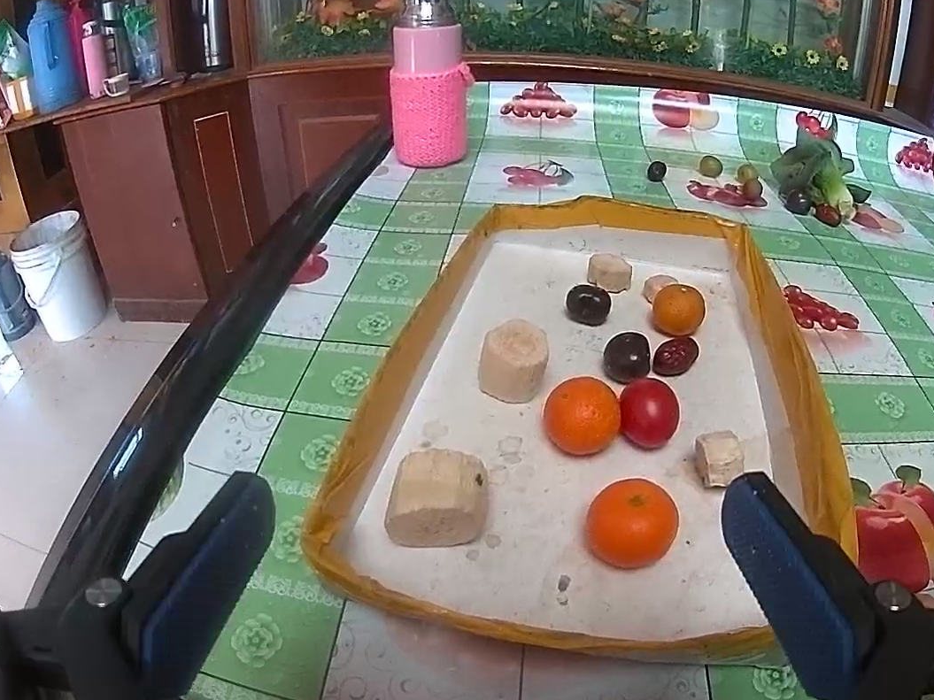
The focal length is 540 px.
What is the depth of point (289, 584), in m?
0.18
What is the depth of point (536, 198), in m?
0.48
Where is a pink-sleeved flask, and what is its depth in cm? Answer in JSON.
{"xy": [428, 81], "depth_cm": 47.8}
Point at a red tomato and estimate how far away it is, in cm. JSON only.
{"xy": [649, 413], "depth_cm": 23.5}
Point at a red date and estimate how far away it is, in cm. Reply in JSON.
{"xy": [675, 356], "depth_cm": 28.1}
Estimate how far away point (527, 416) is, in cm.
26.1
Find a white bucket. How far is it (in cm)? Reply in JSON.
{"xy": [54, 276], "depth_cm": 130.0}
